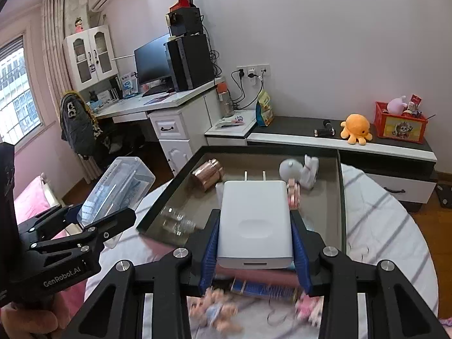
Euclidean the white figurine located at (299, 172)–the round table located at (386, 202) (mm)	166
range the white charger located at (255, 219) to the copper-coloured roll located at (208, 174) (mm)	267
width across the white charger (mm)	39
